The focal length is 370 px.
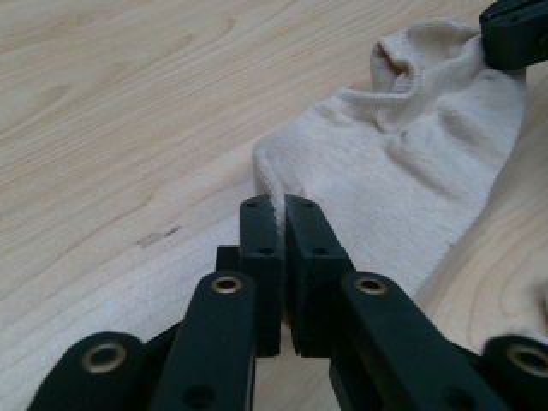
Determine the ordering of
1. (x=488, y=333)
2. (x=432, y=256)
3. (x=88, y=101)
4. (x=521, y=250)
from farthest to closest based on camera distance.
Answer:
1. (x=88, y=101)
2. (x=521, y=250)
3. (x=488, y=333)
4. (x=432, y=256)

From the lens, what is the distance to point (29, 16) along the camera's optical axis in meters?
0.23

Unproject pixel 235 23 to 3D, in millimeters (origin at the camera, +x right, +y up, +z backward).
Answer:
(-26, 123, -248)

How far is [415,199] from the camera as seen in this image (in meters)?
0.15

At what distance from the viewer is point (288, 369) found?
0.13 m

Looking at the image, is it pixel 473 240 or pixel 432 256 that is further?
pixel 473 240

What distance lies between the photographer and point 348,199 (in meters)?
0.14

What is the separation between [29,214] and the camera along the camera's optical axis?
15.2 cm

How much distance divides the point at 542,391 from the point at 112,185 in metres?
0.16

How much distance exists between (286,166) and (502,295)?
0.330 ft

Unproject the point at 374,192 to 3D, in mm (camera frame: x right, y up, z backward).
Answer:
(38, 5, -147)

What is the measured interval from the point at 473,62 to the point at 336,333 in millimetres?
154

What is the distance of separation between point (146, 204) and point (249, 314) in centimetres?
11.1

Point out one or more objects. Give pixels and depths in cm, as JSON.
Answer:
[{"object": "beige sock", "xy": [398, 163], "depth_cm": 16.2}]

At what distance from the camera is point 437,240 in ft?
0.43

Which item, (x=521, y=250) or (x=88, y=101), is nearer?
(x=521, y=250)

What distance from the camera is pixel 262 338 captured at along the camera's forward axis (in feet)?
0.27

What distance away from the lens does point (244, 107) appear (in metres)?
0.20
